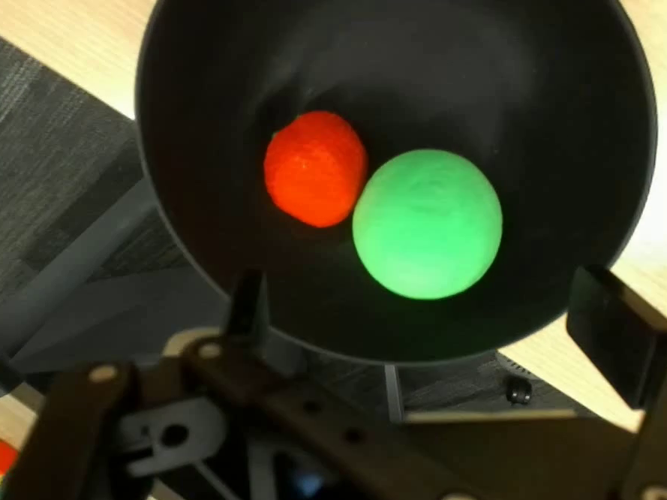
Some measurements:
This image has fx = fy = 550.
Question: Determine the 3D coordinates of the green ball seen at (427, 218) in the camera frame, defined as x right, y down, z forward, and express them in cm.
Answer: (2.8, -1.6, 18.8)

